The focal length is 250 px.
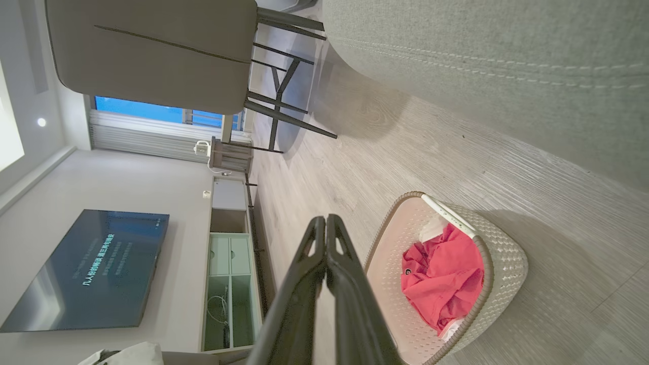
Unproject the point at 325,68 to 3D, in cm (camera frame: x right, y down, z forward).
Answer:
(0.9, -60.0, 133.4)

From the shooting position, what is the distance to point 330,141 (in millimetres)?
1187

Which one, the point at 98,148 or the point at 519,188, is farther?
the point at 98,148

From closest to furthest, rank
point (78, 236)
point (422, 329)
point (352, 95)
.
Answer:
point (422, 329) < point (352, 95) < point (78, 236)

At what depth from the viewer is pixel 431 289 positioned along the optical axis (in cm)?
46.3

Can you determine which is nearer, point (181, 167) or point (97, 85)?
point (97, 85)

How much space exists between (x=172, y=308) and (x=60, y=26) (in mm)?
1852

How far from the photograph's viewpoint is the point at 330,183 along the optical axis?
1.14 metres

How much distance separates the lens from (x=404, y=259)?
55.7 cm

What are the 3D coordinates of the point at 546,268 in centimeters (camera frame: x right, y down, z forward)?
(34.5, 13.7, 37.7)

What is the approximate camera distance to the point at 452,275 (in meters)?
0.43

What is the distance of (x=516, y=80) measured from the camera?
162 mm

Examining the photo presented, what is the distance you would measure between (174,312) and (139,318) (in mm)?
219

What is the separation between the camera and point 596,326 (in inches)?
12.34

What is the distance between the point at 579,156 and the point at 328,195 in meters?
0.98

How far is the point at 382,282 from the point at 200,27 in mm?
899

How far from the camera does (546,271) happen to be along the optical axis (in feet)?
1.24
